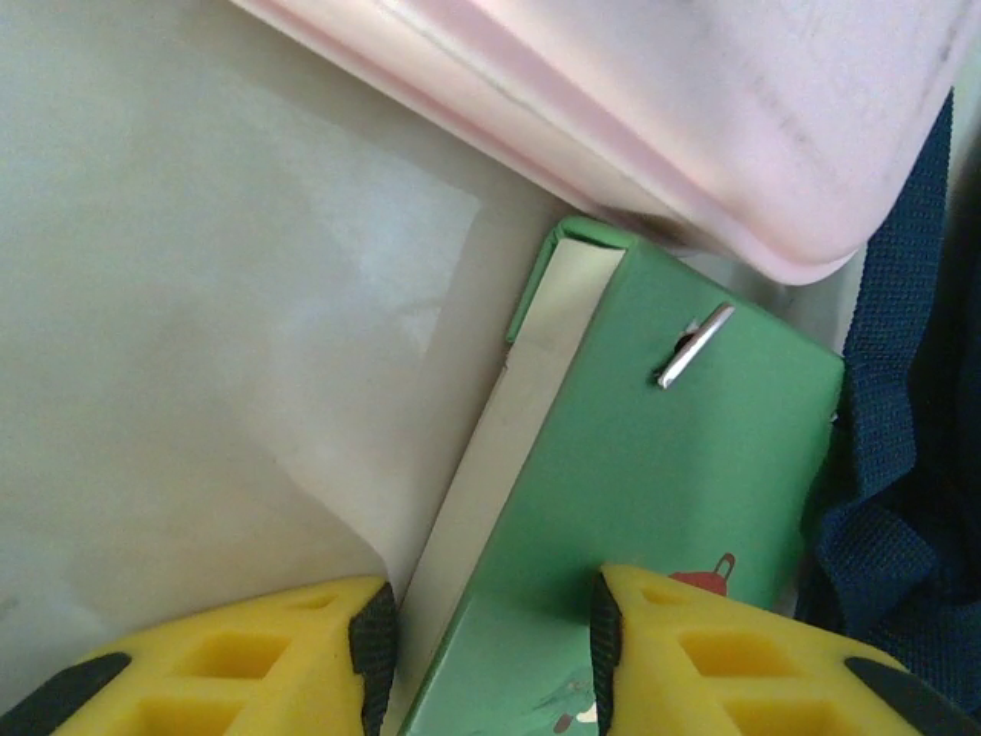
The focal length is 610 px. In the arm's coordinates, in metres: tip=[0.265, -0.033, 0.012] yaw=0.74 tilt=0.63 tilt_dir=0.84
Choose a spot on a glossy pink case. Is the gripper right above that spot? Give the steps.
Glossy pink case: at (690, 108)
Going straight down, the gripper lands at: (485, 593)
Error right in the picture ≈ 0.004 m
Error up in the picture ≈ 0.070 m
Picture right, in the arm's axes = (cos(yaw), sin(yaw)) = (cos(0.74), sin(0.74)) = (0.738, 0.674)
Picture up, in the arm's axes = (-sin(yaw), cos(yaw)) = (-0.674, 0.738)
Move = error right × picture right + error up × picture up = 0.004 × (0.738, 0.674) + 0.070 × (-0.674, 0.738) = (-0.044, 0.054) m
New position = tip + move = (0.265, -0.033) + (-0.044, 0.054) = (0.221, 0.021) m
Length of the move = √((-0.044)² + 0.054²) = 0.070 m
Lined up (within 0.02 m)? 0.070 ≥ 0.02, so no
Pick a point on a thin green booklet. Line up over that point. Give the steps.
Thin green booklet: at (675, 460)
Going straight down, the gripper lands at: (485, 593)
Error right in the picture ≈ 0.021 m
Error up in the picture ≈ 0.024 m
Picture right, in the arm's axes = (cos(yaw), sin(yaw)) = (cos(0.74), sin(0.74)) = (0.738, 0.674)
Picture up, in the arm's axes = (-sin(yaw), cos(yaw)) = (-0.674, 0.738)
Move = error right × picture right + error up × picture up = 0.021 × (0.738, 0.674) + 0.024 × (-0.674, 0.738) = (-0.001, 0.032) m
New position = tip + move = (0.265, -0.033) + (-0.001, 0.032) = (0.264, -0.001) m
Length of the move = √((-0.001)² + 0.032²) = 0.032 m
Lined up before moving (within 0.02 m)? 0.032 ≥ 0.02, so no
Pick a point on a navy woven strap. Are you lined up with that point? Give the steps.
Navy woven strap: at (905, 460)
Going straight down, the gripper lands at: (485, 593)
Error right in the picture ≈ 0.076 m
Error up in the picture ≈ 0.011 m
Picture right, in the arm's axes = (cos(yaw), sin(yaw)) = (cos(0.74), sin(0.74)) = (0.738, 0.674)
Picture up, in the arm's axes = (-sin(yaw), cos(yaw)) = (-0.674, 0.738)
Move = error right × picture right + error up × picture up = 0.076 × (0.738, 0.674) + 0.011 × (-0.674, 0.738) = (0.049, 0.059) m
New position = tip + move = (0.265, -0.033) + (0.049, 0.059) = (0.314, 0.026) m
Length of the move = √(0.049² + 0.059²) = 0.077 m
Lined up (within 0.02 m)? 0.077 ≥ 0.02, so no
